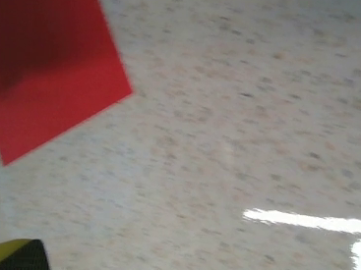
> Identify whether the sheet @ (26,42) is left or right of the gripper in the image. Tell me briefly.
Relative to the gripper, the sheet @ (26,42) is on the left.
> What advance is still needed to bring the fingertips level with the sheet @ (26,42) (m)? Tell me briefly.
The remaining forward travel before the fingers are even with the sheet @ (26,42) is 0.188 meters.
